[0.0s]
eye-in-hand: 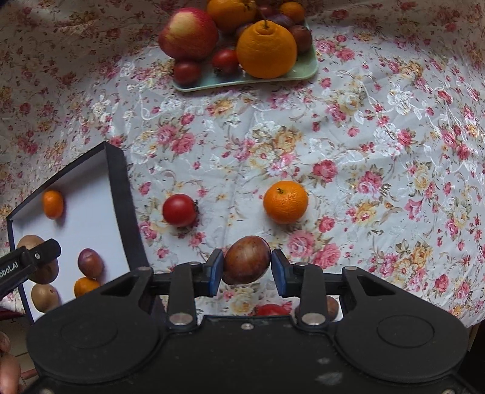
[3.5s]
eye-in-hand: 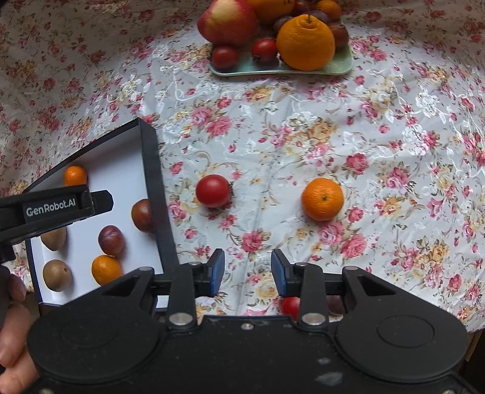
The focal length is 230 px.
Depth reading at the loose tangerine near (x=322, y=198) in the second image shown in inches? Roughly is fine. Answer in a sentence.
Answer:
It's about 8 inches away.
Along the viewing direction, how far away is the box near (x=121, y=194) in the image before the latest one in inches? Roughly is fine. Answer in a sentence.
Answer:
It's about 9 inches away.
